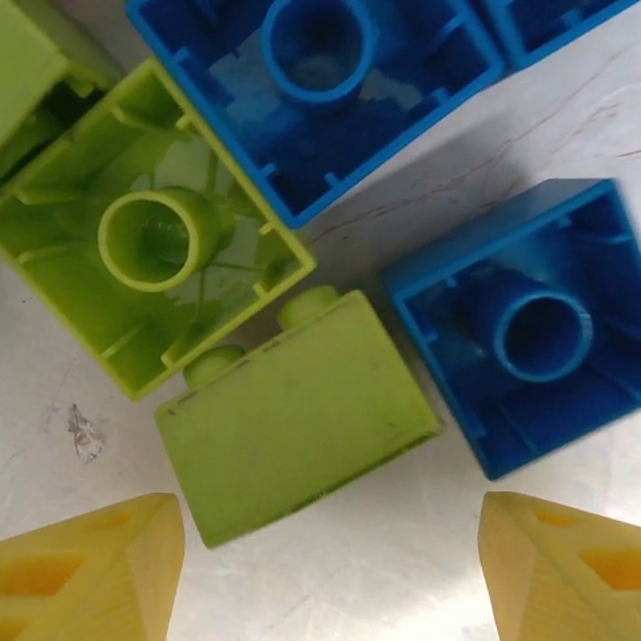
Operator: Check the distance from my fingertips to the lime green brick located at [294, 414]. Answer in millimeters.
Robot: about 38 mm
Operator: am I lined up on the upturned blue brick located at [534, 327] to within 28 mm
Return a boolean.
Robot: false
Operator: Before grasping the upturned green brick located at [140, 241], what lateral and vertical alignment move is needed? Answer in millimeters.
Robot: left 28 mm; up 49 mm
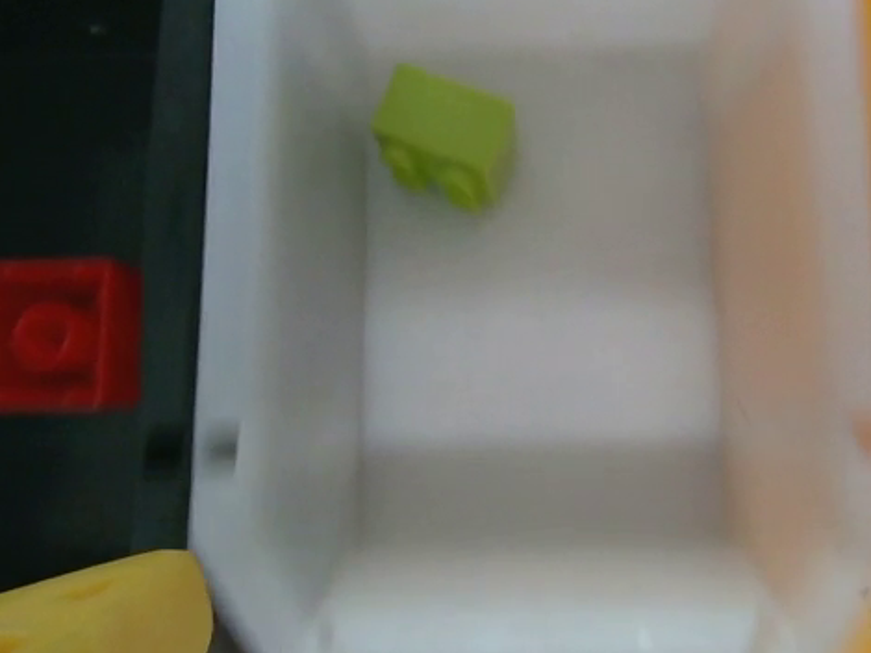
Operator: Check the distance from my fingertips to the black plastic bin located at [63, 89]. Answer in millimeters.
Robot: about 211 mm
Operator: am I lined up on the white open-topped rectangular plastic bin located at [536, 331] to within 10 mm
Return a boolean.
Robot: false
